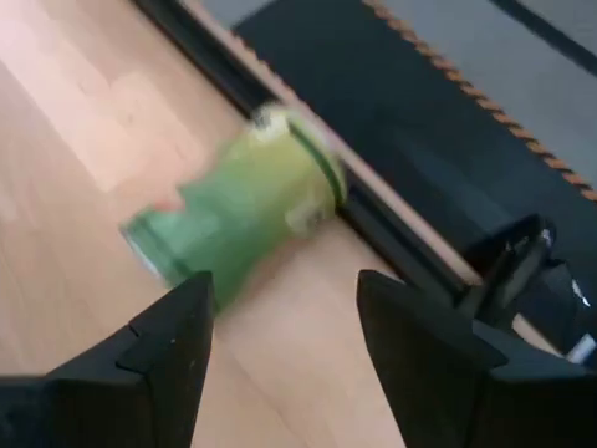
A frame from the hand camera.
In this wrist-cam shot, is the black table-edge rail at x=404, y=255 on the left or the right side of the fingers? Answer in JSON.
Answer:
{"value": "right"}
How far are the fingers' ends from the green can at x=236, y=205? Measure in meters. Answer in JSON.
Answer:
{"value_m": 0.075}
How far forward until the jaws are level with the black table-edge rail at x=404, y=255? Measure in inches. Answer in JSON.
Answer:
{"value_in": 3.9}
